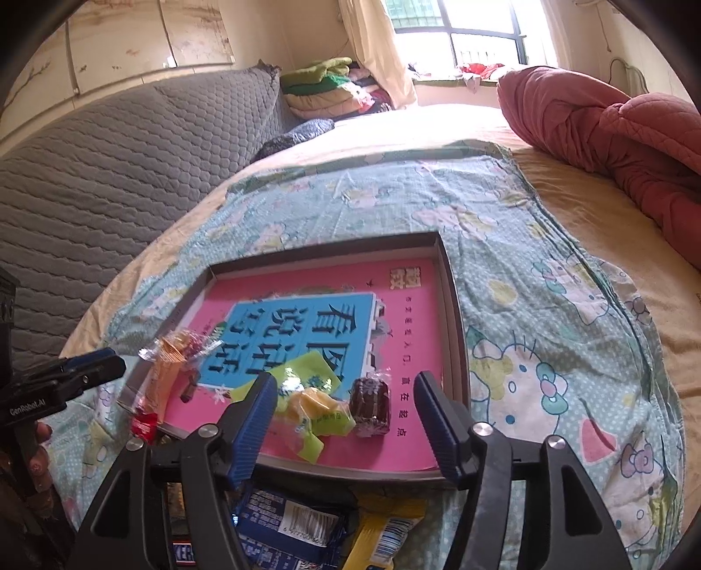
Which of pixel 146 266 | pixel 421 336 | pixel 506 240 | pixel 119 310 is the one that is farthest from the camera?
pixel 146 266

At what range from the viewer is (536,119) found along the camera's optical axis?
1.260ft

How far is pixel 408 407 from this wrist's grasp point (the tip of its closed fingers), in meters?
0.06

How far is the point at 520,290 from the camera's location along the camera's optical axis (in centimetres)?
21.2

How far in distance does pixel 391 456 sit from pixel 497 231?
0.28 metres

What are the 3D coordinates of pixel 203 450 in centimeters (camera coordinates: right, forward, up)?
(-4.2, 6.3, -4.2)

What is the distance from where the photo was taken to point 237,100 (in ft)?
3.09

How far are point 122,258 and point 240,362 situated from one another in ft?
2.03

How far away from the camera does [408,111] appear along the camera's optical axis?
118.5cm

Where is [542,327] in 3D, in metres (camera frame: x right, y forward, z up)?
(0.163, 0.182, -0.016)

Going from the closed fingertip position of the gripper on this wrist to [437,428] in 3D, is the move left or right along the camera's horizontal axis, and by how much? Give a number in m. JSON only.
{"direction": "right", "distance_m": 0.030}

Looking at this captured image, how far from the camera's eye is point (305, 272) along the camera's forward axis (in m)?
0.31

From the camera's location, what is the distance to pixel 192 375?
22.9 cm

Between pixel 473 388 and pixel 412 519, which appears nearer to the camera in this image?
pixel 412 519

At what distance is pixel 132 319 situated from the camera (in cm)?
33.1

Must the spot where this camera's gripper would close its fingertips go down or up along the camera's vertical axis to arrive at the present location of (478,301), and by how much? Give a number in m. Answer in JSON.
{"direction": "up", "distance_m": 0.042}

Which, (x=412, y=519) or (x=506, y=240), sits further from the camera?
(x=506, y=240)

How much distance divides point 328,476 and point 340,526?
1.47 inches

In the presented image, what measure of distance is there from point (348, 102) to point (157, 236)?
143.4cm

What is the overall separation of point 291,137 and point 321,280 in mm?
1080

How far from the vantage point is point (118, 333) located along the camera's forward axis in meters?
0.32

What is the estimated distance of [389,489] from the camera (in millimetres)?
129

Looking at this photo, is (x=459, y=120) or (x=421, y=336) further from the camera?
(x=459, y=120)

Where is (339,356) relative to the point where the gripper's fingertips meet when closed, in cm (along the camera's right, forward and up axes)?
(-0.7, 8.0, -0.2)

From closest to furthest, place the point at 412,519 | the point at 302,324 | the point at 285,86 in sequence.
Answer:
the point at 412,519
the point at 302,324
the point at 285,86

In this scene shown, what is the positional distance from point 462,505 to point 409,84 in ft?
8.36

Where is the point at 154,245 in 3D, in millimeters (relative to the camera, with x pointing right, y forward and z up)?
(-489, 545, 158)
